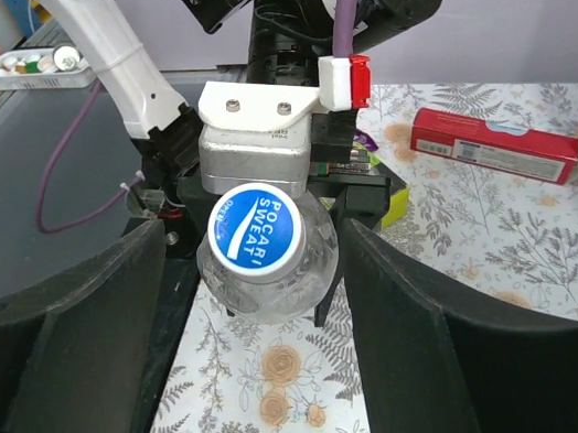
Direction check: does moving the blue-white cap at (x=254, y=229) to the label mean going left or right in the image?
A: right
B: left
A: right
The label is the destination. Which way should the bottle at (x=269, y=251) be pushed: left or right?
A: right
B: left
A: right
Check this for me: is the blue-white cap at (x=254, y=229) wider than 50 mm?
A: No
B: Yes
A: No
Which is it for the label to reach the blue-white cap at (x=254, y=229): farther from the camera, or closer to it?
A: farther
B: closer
B: closer
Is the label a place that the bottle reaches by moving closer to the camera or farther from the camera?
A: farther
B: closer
A: farther
